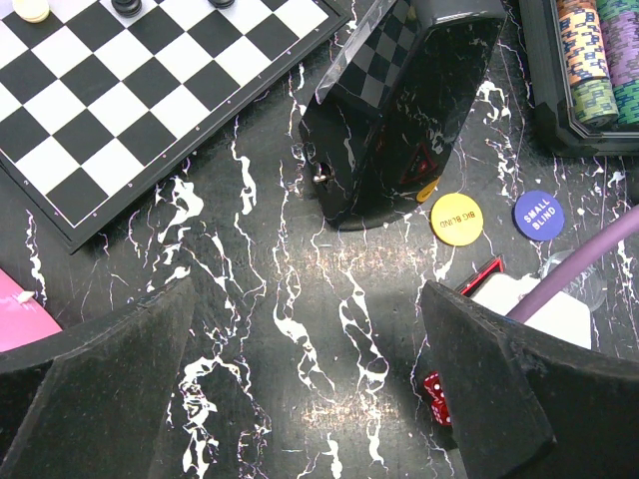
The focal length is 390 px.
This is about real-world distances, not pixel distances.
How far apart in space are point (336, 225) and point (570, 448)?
0.260 meters

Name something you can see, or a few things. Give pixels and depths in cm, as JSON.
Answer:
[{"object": "chessboard", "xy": [150, 90], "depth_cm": 32.6}, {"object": "yellow button", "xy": [457, 218], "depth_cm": 34.9}, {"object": "glossy black block", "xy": [399, 110], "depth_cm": 20.0}, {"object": "blue button", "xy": [538, 214], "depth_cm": 35.6}]

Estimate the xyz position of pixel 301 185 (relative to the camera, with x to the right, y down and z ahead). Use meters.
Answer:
(-0.010, -0.051, 0.345)

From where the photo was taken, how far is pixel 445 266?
0.343m

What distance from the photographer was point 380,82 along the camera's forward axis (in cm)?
19.8

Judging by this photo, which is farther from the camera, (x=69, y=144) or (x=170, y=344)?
(x=69, y=144)

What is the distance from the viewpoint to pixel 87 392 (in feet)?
0.177

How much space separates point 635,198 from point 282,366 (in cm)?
36.8

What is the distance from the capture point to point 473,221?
1.146ft

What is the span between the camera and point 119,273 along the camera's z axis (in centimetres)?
31.8

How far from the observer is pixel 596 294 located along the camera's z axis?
0.346 meters

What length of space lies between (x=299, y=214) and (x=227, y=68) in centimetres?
14.0

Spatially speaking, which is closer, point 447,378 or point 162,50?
point 447,378

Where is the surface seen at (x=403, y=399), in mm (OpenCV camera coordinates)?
(75, 129, 320)

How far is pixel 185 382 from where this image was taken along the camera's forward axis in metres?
0.308

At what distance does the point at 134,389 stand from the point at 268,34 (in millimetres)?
347

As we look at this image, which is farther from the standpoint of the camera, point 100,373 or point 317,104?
point 317,104

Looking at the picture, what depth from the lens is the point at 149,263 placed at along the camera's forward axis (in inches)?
12.68
